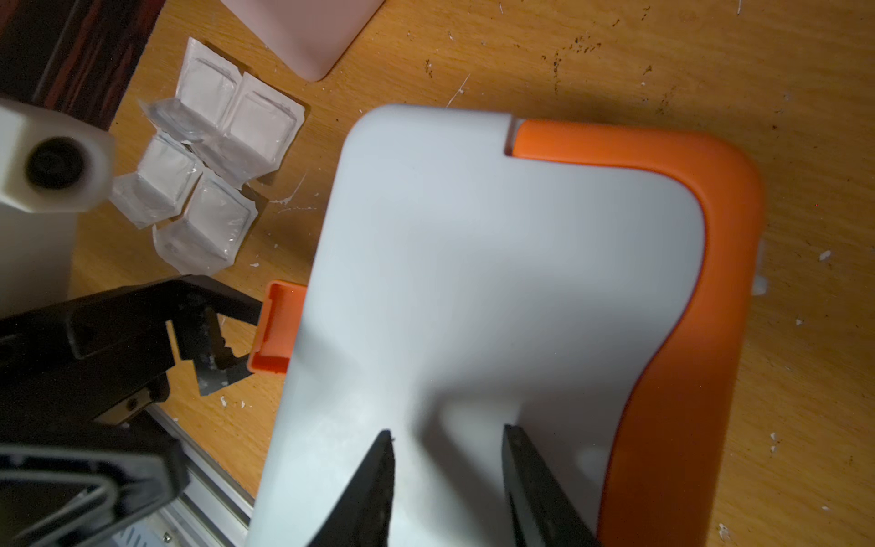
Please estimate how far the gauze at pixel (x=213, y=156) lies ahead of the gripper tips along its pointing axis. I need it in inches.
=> approx. 11.2 inches
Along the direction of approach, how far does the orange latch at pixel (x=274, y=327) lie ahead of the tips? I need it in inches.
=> approx. 2.5 inches
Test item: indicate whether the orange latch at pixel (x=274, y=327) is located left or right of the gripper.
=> left
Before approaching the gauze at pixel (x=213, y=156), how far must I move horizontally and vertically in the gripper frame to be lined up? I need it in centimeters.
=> left: 25.4 centimeters, then up: 4.4 centimeters
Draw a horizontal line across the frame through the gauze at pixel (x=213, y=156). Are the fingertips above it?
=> no
